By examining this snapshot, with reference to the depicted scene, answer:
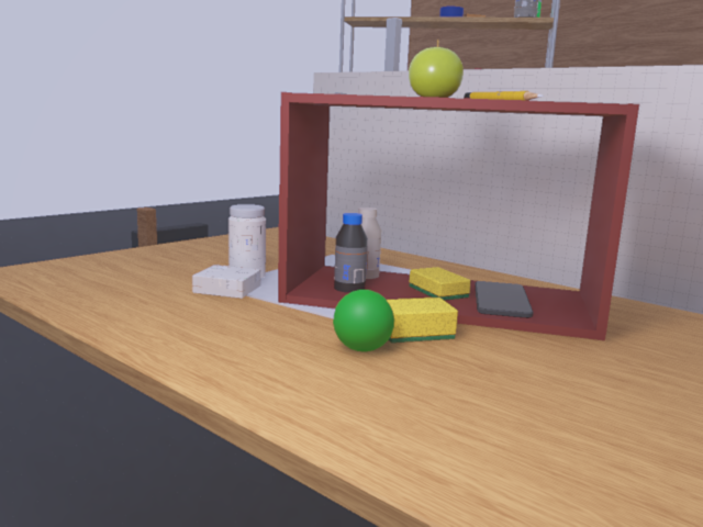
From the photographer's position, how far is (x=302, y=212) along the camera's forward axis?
0.94m

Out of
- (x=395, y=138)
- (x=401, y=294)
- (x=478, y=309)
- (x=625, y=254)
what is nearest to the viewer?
(x=478, y=309)

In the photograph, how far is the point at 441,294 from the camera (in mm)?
900

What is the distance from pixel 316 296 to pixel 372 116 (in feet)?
2.24

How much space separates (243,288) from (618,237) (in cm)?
52.7

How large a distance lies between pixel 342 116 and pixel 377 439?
1.10m

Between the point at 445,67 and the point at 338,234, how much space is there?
0.28 meters

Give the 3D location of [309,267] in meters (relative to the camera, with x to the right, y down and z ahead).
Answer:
(-0.069, 0.006, 0.999)

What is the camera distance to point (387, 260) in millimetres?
1216

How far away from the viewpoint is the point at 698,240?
104.0 centimetres

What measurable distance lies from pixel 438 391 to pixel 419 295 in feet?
0.99

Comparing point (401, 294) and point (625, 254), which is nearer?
point (401, 294)

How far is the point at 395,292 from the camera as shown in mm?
938

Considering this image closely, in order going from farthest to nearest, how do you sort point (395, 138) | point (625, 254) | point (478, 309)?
1. point (395, 138)
2. point (625, 254)
3. point (478, 309)

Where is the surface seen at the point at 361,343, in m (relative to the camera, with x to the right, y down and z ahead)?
(0.012, 0.092, 0.704)

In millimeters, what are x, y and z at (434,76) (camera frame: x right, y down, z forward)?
(115, -260, 845)

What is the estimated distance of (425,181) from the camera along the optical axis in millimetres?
1376

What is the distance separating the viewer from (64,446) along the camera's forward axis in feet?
5.31

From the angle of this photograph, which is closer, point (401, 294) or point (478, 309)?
point (478, 309)

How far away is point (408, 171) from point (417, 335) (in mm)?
706

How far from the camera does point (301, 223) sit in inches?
36.92

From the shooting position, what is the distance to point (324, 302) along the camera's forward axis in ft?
2.91

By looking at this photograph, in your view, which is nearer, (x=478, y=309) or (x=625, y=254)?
(x=478, y=309)
